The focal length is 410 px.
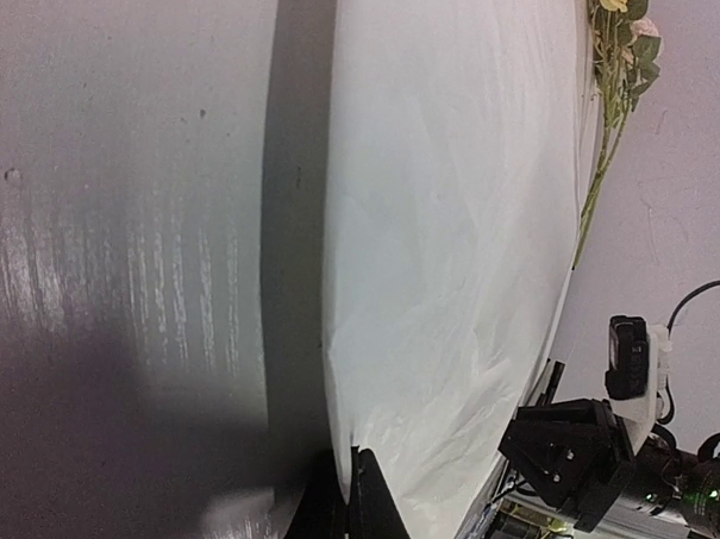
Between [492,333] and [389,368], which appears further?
[492,333]

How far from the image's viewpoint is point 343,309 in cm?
8.4

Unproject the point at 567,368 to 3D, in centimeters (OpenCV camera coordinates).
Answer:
(37.2, 17.9, 65.0)

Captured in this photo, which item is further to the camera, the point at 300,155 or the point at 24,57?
the point at 300,155

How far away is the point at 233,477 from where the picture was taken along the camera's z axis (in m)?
0.07

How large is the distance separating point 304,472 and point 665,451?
11.22 inches

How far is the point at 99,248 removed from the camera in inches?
1.54

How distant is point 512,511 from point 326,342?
0.95 metres

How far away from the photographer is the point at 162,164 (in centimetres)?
4.3

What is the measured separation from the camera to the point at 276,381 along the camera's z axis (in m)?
0.07

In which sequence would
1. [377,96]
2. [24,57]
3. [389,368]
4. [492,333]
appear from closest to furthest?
[24,57], [377,96], [389,368], [492,333]

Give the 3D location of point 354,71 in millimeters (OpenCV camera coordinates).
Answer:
(-1, -36, 68)

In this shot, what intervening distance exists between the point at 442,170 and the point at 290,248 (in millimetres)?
58

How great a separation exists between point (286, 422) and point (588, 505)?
0.25 meters

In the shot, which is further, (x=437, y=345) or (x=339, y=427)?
(x=437, y=345)

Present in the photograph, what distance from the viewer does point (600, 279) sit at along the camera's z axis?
59.3 centimetres

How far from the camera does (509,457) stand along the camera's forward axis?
0.880 ft

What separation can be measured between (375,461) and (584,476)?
0.743 feet

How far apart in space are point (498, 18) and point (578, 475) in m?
0.27

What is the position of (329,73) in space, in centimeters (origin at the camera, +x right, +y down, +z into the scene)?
(-0.5, -3.3, 6.3)

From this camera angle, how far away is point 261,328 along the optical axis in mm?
64

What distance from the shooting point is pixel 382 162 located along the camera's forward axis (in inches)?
3.26

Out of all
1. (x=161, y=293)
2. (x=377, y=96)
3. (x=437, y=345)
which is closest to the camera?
(x=161, y=293)
